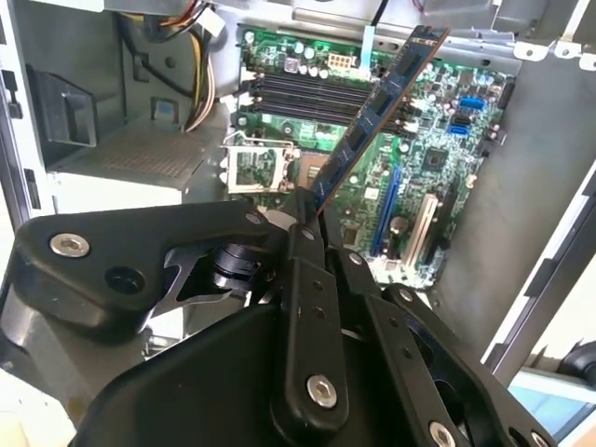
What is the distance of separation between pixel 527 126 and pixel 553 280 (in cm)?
13.9

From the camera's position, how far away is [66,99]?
0.667ft

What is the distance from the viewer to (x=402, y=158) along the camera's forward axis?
0.360 m

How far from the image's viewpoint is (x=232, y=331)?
0.075 meters

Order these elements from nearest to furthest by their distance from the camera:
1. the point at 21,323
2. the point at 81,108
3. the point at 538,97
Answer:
the point at 21,323
the point at 81,108
the point at 538,97

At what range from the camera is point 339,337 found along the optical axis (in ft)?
0.254

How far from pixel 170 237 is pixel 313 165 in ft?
0.935

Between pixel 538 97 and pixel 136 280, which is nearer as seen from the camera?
pixel 136 280

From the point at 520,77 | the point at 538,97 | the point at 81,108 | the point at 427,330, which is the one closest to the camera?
the point at 427,330

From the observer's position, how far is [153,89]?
34.2 centimetres

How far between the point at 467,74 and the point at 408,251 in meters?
0.183

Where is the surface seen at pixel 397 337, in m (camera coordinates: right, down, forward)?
(0.023, 0.026, 0.084)

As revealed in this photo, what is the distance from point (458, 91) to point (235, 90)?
0.203m

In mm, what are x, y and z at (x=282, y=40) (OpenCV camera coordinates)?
(-12, -156, 312)

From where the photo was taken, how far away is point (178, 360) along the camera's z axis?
6.4 cm

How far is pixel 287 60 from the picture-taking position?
1.027ft

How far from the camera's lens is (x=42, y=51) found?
0.202 meters

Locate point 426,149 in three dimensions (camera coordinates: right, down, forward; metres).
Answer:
(0.124, -0.071, 0.354)

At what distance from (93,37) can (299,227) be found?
9.75 inches

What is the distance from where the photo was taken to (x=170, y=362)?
0.063 meters

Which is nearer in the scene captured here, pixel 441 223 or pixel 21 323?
pixel 21 323

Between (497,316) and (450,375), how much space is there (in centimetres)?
25.5

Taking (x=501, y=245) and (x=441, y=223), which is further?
(x=441, y=223)
